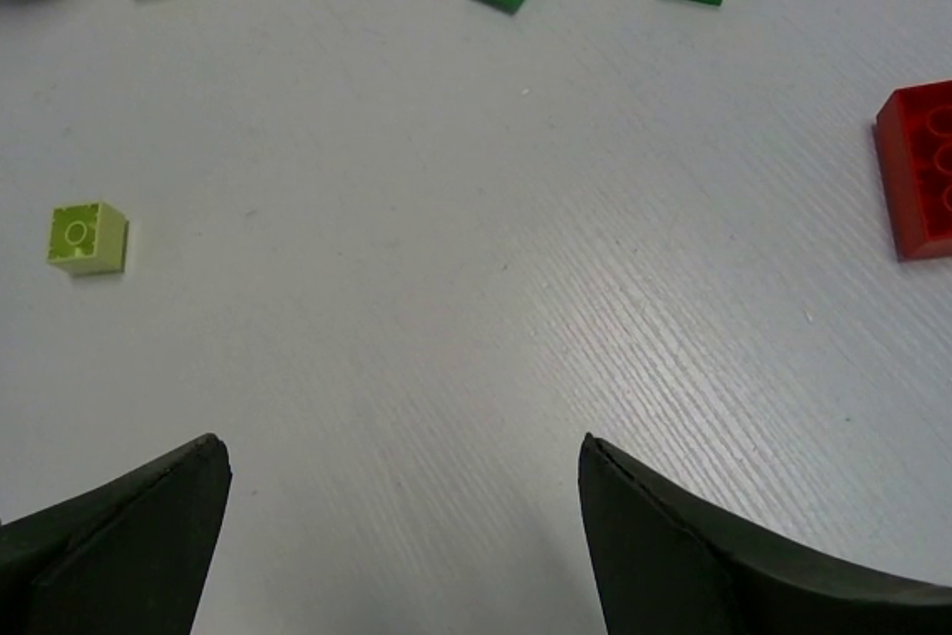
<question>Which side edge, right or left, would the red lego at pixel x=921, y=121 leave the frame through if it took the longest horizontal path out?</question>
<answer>Left.</answer>
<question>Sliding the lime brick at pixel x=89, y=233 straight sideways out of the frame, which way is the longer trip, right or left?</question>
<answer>Right.</answer>
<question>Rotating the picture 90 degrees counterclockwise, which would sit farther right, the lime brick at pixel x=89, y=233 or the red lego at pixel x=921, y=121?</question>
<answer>The lime brick.</answer>
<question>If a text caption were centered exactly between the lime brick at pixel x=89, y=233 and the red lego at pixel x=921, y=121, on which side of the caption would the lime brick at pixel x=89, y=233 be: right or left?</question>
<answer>Left.</answer>
